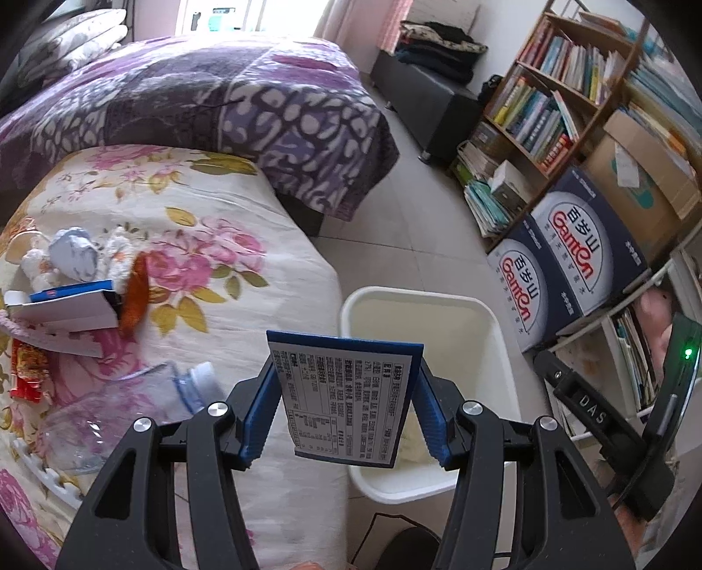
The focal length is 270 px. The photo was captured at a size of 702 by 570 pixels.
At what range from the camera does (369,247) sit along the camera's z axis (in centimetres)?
71.1

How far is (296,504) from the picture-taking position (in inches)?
6.45

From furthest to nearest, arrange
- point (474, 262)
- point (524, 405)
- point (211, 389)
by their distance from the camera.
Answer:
point (474, 262) > point (524, 405) > point (211, 389)

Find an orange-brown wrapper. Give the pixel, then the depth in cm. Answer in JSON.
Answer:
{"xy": [133, 298], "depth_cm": 19.3}

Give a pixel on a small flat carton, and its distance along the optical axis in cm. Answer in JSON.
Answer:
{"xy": [346, 401], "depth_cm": 10.5}

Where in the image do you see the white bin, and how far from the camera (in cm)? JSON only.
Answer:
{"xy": [482, 307], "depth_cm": 33.5}

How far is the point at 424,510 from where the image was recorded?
0.389 meters

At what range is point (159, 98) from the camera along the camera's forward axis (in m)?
0.298

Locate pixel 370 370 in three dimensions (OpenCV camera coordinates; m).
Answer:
(0.009, 0.029, 0.097)

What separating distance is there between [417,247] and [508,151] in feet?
2.115

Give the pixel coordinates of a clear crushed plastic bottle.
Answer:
(127, 407)

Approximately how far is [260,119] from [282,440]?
1.495 ft

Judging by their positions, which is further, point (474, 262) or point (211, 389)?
point (474, 262)

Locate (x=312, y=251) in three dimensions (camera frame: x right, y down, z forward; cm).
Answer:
(-4.0, -4.7, 32.0)

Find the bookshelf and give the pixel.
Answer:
[553,101]

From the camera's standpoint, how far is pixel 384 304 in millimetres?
305

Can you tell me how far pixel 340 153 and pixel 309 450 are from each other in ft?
1.404

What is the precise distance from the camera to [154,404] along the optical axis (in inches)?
6.70

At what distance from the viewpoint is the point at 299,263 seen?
291mm

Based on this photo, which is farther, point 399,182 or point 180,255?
point 399,182

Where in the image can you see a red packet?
[29,373]

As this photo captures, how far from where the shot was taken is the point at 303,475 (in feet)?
0.592

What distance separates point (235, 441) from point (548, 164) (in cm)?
94.9
